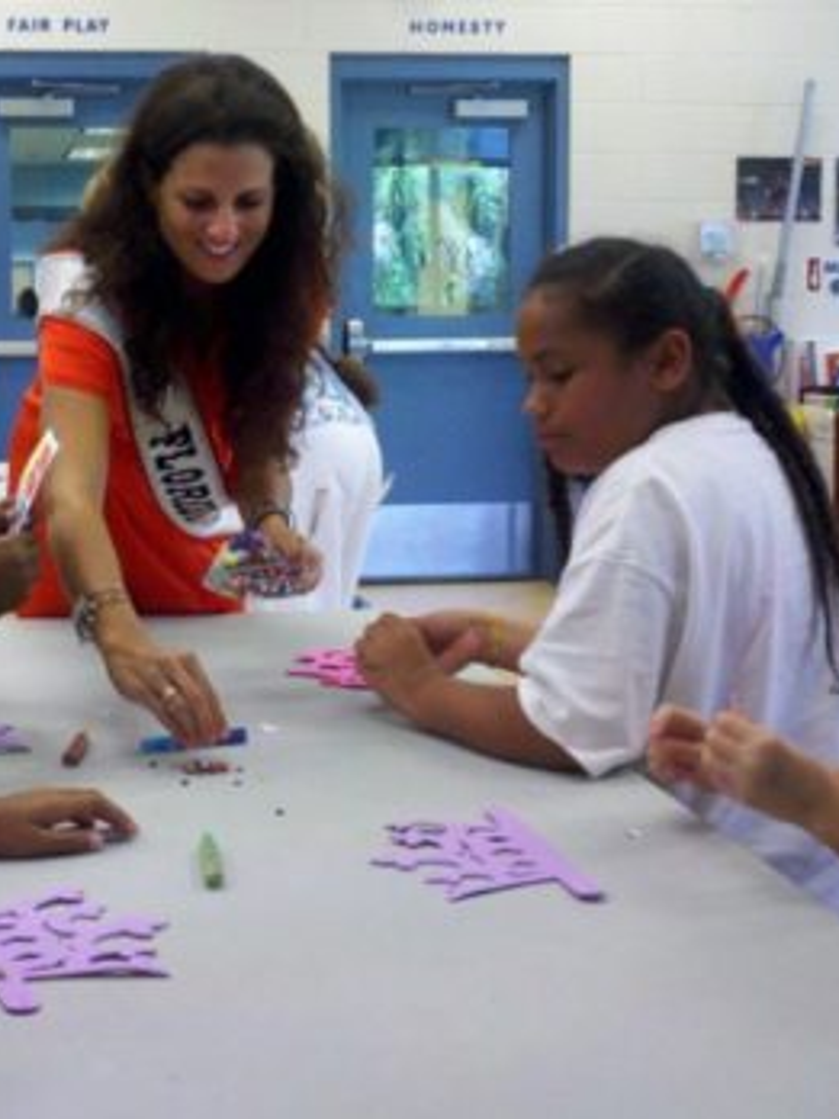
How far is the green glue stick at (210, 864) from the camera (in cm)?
128.7
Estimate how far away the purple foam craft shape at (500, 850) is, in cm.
131.9
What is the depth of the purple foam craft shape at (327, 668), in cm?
202.9
